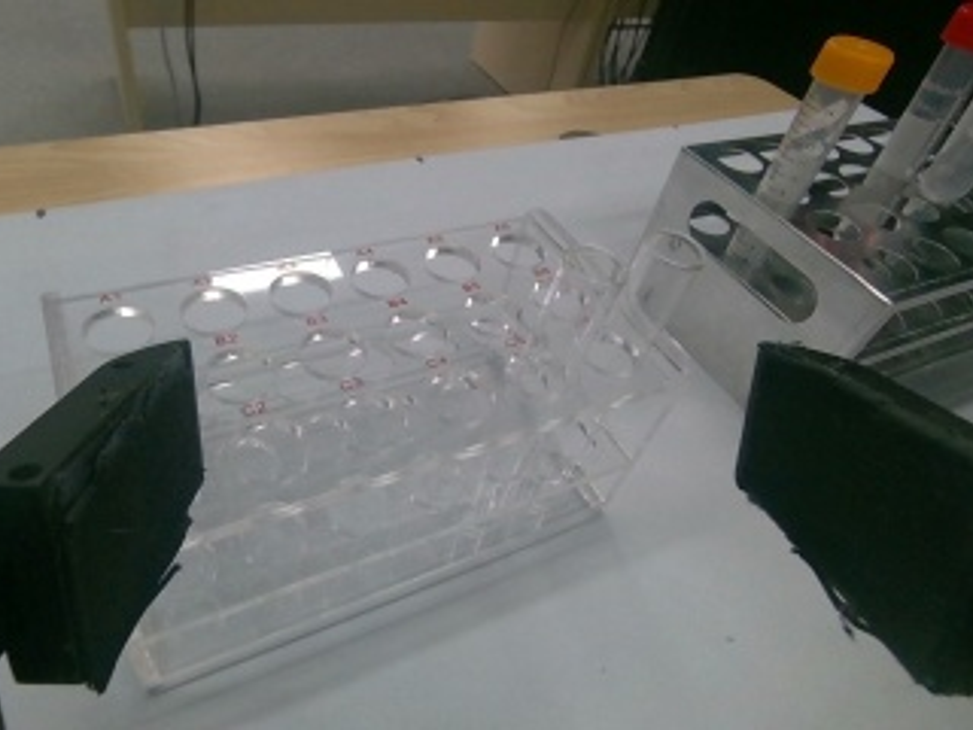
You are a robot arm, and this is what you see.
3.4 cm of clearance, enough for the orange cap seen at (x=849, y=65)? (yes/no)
Yes
